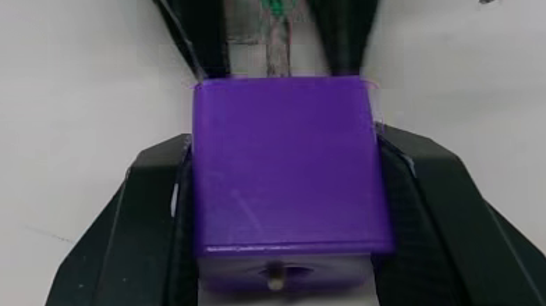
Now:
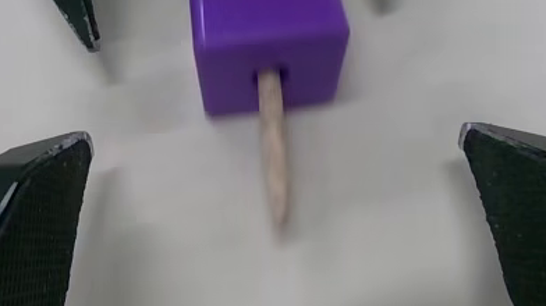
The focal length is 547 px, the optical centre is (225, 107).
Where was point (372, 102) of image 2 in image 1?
hidden
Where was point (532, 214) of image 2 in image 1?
on the gripper
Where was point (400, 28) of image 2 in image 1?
hidden
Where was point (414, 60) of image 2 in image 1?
hidden
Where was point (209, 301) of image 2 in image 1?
out of view
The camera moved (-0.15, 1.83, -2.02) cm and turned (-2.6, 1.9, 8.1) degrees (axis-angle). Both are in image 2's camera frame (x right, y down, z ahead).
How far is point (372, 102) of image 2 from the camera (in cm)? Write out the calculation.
Same point in image 1: hidden, so can't triangulate
Estimated depth ≈ 11.5 cm
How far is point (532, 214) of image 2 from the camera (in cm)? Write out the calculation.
Same point in image 1: it moves with the camera, so can't triangulate
Estimated depth ≈ 8.0 cm
